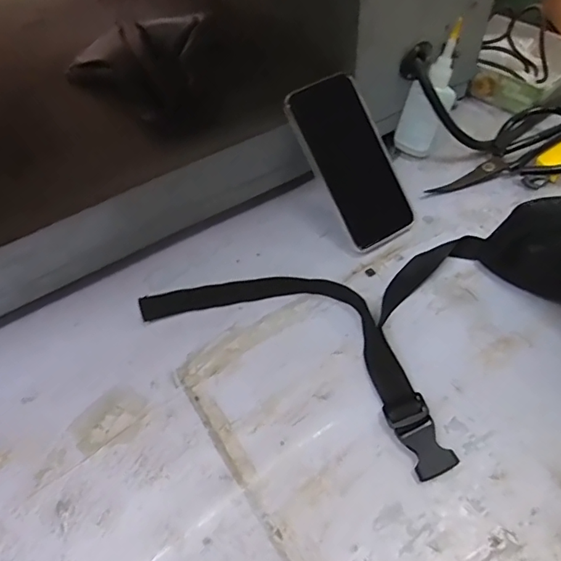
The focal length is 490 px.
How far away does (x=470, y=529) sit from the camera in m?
0.328

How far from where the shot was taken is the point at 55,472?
14.59 inches

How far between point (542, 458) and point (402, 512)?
0.357 ft

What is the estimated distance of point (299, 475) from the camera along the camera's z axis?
358mm

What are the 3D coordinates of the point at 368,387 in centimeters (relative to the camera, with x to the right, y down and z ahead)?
(7.1, 8.6, 39.6)

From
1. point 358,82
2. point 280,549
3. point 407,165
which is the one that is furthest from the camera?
point 407,165

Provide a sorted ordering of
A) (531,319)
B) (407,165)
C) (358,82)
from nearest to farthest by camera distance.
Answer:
1. (531,319)
2. (358,82)
3. (407,165)

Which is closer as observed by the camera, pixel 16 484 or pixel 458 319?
pixel 16 484

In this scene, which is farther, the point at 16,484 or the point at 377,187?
the point at 377,187

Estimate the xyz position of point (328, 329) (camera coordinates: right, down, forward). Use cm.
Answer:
(4.3, 4.3, 43.6)

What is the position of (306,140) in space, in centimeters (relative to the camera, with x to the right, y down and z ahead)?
(2.4, -13.2, 46.8)

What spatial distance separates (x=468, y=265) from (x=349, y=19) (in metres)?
0.253

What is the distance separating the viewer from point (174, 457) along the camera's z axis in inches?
14.69

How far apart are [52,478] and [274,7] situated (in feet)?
1.860

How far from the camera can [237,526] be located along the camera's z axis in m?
0.341

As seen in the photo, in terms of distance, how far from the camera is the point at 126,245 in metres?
0.478

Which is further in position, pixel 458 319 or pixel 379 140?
pixel 379 140

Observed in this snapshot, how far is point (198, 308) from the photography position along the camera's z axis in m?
0.453

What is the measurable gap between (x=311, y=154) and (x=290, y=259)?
0.104m

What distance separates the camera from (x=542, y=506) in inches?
13.12

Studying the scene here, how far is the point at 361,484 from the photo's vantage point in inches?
13.84

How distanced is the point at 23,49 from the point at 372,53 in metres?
0.438

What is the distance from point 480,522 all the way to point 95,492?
0.271 m
